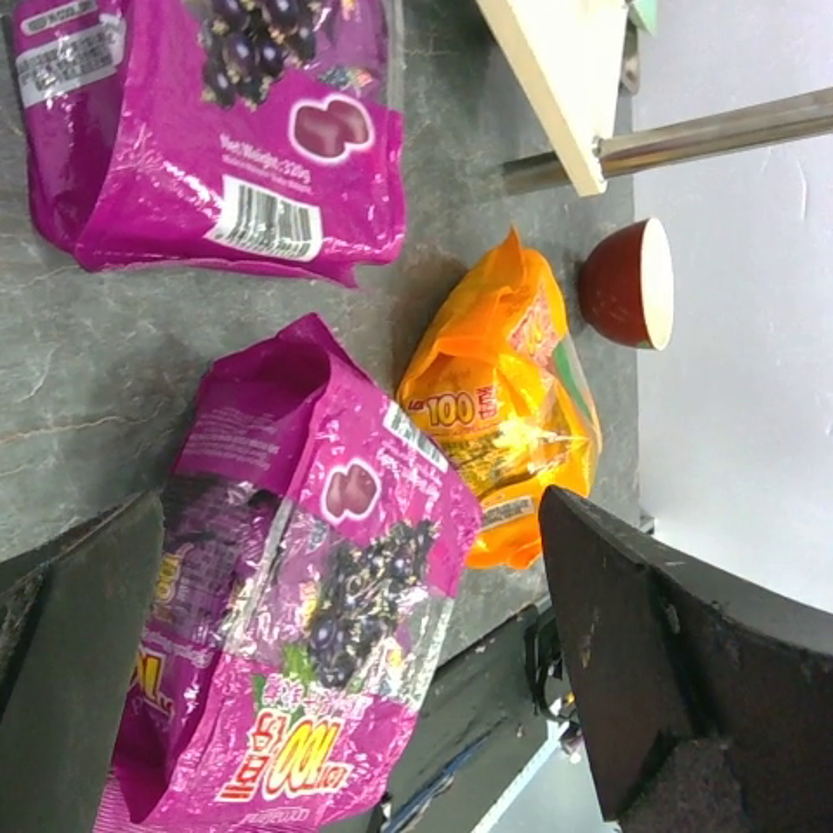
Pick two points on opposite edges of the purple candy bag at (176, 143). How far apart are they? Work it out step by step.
Real size ~ 13.5 cm
Endpoints: (28, 143), (401, 143)
Size in pixels = 401 - 28 = 373 px
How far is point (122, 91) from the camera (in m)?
0.178
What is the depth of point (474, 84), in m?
0.451
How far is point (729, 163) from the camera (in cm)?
75.3
